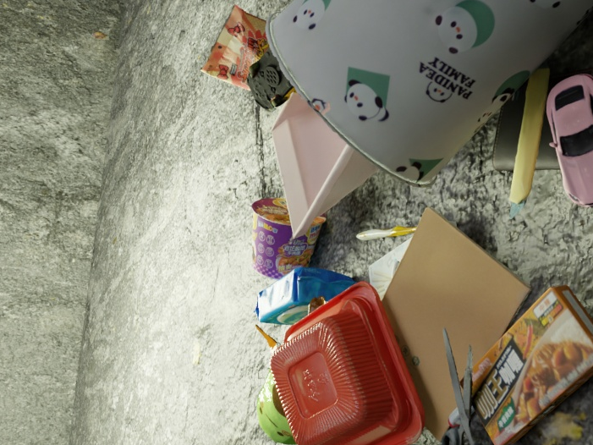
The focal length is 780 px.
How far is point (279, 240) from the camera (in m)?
1.10
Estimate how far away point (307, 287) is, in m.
1.04
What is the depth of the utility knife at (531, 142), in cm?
74.3
